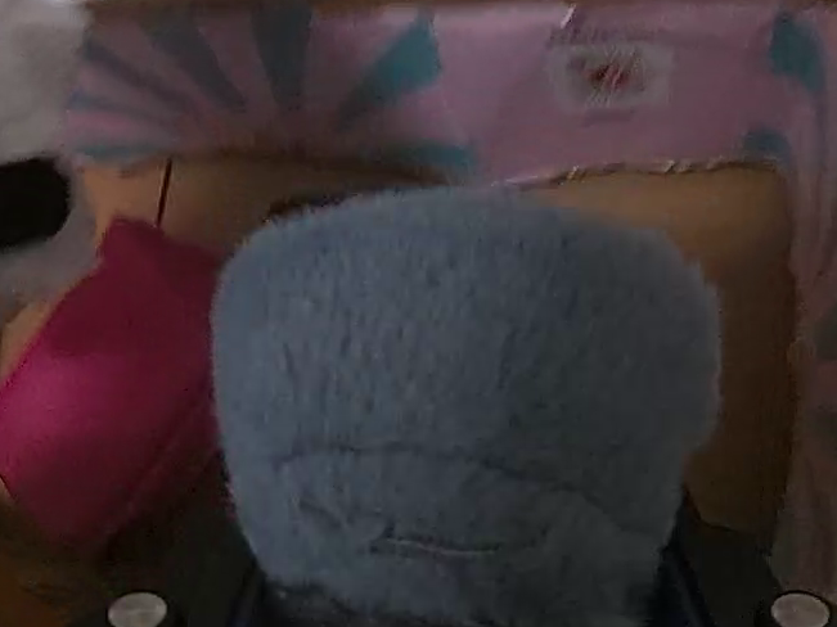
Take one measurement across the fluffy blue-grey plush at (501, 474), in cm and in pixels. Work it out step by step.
Physical span ≈ 6.1 cm
Endpoints: (210, 373), (670, 533)
Span in pixels = sqrt((670 - 210)^2 + (533 - 373)^2) = 487 px
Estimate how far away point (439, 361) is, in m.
0.086
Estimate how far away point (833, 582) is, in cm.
14.1
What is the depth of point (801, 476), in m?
0.191
